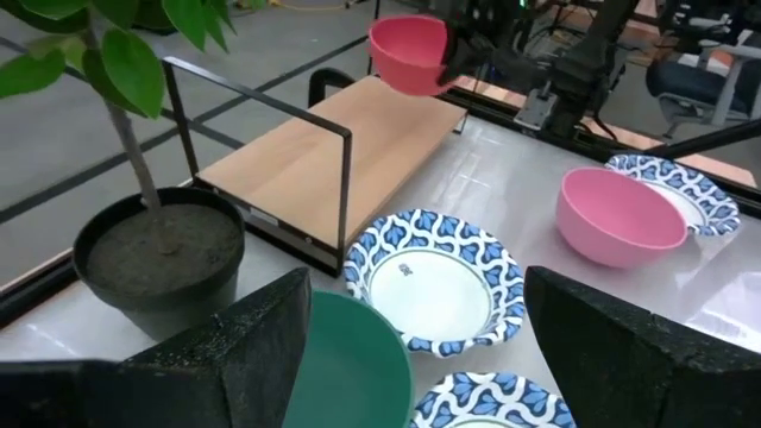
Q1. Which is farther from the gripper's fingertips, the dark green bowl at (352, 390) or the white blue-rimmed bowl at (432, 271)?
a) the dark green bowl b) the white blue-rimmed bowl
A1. b) the white blue-rimmed bowl

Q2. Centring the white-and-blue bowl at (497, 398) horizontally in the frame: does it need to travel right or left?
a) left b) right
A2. a) left

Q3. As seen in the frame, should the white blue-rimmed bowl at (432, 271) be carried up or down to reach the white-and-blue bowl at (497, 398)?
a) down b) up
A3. a) down

